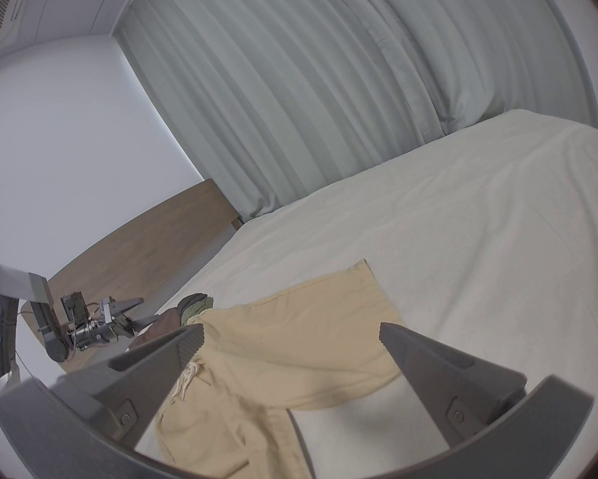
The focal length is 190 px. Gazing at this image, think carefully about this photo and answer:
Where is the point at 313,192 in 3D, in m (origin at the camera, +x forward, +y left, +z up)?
(1.202, -0.096, 0.305)

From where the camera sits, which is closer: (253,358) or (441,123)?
(253,358)

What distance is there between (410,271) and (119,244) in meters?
1.235

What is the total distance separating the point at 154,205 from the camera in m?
1.035

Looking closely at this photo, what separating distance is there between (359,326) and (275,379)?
134 mm

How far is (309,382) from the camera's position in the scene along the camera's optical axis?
7.56 inches

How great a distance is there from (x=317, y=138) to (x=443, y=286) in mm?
1010

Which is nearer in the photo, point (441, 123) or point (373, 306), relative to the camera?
point (373, 306)

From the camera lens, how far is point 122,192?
87.0 centimetres

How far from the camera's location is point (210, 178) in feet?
4.426

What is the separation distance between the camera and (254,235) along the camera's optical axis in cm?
101.9

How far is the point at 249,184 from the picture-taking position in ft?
4.245

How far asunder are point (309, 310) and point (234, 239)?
3.209 feet

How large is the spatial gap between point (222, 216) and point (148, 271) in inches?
26.06

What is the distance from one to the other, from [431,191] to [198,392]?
698mm

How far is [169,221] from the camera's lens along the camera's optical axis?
102.8 centimetres

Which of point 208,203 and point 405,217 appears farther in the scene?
point 208,203

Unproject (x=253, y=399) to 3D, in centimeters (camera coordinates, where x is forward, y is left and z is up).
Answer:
(19.9, 5.7, -20.8)

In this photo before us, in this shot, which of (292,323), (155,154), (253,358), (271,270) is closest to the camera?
(253,358)

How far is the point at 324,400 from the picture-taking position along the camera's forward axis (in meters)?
0.169

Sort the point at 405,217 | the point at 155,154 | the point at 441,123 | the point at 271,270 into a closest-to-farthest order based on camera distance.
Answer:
the point at 405,217
the point at 271,270
the point at 441,123
the point at 155,154

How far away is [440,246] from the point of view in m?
0.282

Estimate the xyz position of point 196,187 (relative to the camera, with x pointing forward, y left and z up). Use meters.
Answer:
(1.241, 0.755, 0.380)
